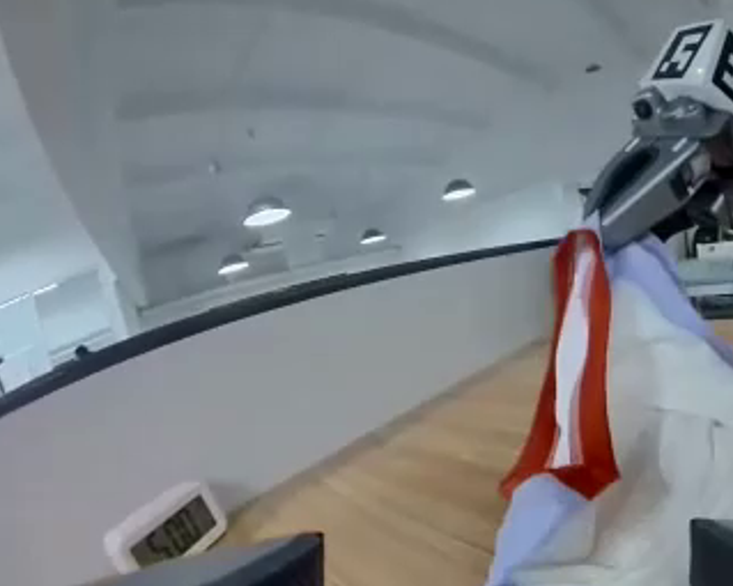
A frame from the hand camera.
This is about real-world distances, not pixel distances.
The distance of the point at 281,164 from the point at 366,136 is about 1.3 m.
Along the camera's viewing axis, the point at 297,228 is 7.0 m out.
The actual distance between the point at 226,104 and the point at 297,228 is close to 3.2 m.
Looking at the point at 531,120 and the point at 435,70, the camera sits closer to the point at 435,70.
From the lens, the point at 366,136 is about 5.3 m away.
